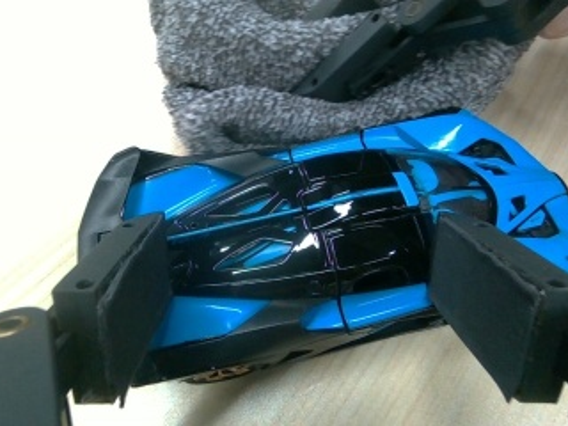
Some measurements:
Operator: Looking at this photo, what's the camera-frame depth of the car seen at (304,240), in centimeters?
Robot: roughly 10.7 centimeters
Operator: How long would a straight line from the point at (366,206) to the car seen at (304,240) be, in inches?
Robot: roughly 0.8 inches
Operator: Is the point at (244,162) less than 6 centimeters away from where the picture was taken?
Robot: no
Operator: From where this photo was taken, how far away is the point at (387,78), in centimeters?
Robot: roughly 13.4 centimeters
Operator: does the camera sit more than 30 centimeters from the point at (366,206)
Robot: no
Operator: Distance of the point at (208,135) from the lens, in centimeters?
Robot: roughly 13.3 centimeters
